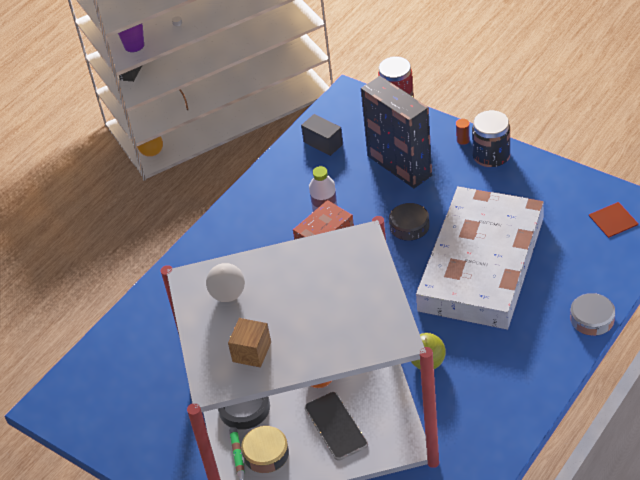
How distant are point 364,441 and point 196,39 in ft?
5.852

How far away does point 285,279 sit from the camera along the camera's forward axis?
2.272m

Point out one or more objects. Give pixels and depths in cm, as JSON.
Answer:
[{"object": "marker", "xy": [237, 452], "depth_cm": 239.1}, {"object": "can", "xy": [265, 449], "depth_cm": 236.6}]

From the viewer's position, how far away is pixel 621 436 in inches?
79.37

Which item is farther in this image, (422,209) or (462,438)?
(422,209)

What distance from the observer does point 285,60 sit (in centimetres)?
415.5

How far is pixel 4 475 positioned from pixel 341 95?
1312 millimetres

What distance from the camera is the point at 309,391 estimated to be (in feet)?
8.164

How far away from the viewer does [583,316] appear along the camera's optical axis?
2.520 m

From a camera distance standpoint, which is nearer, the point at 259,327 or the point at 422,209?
the point at 259,327

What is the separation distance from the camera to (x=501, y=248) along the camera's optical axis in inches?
103.76

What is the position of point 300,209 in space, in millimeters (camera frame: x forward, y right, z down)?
(2844, -43, -67)

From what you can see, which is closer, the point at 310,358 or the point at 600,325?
the point at 310,358

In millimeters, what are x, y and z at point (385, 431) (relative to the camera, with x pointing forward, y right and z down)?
(2409, 121, 354)

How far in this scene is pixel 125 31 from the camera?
3740 mm

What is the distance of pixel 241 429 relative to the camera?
2.443 meters

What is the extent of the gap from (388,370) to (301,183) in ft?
1.880

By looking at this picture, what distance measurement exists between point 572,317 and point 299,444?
589 millimetres
